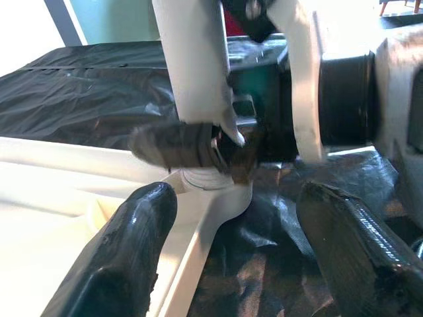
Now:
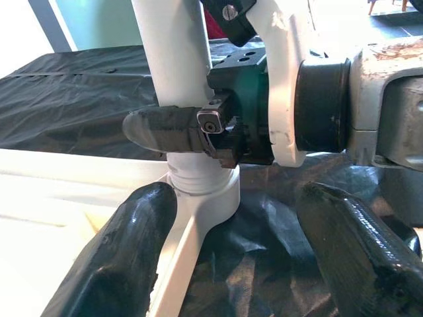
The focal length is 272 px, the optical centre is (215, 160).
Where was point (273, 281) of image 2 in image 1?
[284, 276]
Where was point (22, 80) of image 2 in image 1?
[35, 73]
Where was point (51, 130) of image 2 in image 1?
[63, 122]
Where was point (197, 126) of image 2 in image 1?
moved
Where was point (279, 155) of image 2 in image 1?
moved
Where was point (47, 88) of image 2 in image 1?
[60, 81]
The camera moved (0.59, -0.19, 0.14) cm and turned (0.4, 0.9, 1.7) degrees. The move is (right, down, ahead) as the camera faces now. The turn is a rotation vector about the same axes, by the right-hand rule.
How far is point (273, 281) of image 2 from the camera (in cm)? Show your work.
In image 1: (284, 276)
Lens distortion: small
With the camera's turn undone = (284, 276) rotated by (-0.4, -0.9, -1.7) degrees = (283, 276)
Shift in x = 283 - 273 = 10 px
Pixels from centre = 283 - 215 = 68 px
Depth = (focal length * move right - pixels from centre * move ahead) / shift = (272 * 0.59 - 68 * 0.14) / 10 = (160.48 - 9.52) / 10 = 150.96 / 10 = 15.1 cm
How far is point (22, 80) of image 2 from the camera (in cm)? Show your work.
In image 1: (35, 73)
Lens distortion: small
With the camera's turn undone = (35, 73) rotated by (-0.4, -0.9, -1.7) degrees = (27, 80)
Shift in x = 27 - 22 = 5 px, too small to triangulate
Depth by eye ~ 47.8 cm
